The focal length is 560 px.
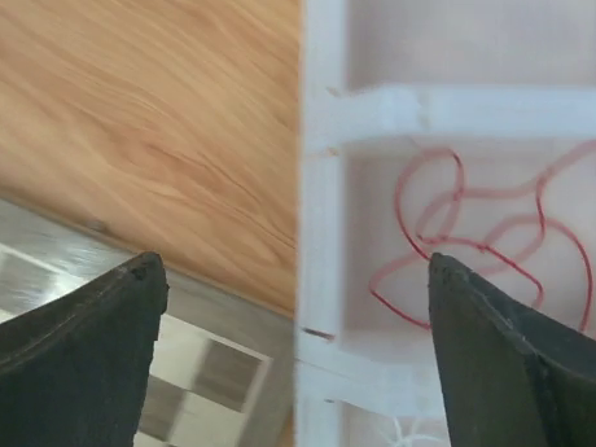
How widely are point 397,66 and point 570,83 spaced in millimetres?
101

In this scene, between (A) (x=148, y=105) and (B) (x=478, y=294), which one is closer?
(B) (x=478, y=294)

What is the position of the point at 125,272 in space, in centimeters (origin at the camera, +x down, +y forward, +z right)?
(1.1, 12.7, -3.9)

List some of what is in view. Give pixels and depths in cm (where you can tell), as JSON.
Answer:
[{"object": "white three-compartment tray", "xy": [321, 219], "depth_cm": 28.0}, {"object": "red cable", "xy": [512, 220]}]

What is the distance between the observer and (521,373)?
79mm

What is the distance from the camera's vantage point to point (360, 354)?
259 millimetres

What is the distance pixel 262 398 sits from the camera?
0.980 feet

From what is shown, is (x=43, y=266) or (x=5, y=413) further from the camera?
(x=43, y=266)

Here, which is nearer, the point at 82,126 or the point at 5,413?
the point at 5,413

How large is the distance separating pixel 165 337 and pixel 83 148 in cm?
12.3

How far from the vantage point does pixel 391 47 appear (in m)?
0.320

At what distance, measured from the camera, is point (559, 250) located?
0.313 m

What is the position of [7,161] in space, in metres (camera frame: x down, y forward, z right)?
(-0.037, 0.334, -0.173)

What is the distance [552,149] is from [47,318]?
25.9cm

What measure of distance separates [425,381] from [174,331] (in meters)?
0.136

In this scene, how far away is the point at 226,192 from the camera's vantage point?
327mm

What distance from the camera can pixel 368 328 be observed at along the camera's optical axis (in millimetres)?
317

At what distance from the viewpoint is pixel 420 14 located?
319 millimetres
